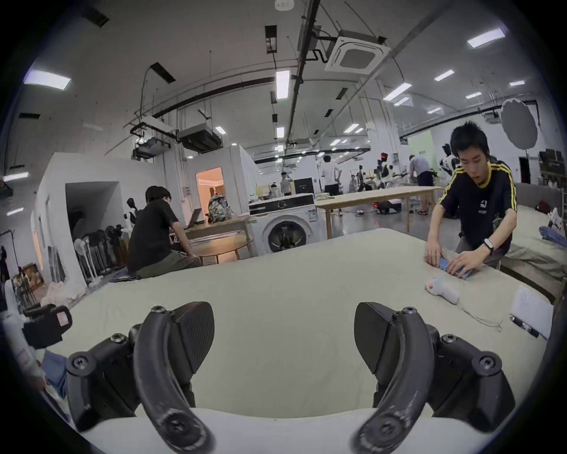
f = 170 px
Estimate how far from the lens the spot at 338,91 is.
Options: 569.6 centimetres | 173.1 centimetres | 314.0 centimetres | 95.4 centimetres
569.6 centimetres
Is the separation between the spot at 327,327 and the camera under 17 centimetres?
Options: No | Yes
No
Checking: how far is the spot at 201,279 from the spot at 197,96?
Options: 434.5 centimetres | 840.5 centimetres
434.5 centimetres
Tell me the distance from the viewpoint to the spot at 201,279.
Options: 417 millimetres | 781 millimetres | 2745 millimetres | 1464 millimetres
781 millimetres
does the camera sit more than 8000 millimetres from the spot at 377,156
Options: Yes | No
No
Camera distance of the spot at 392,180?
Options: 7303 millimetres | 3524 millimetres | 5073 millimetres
3524 millimetres
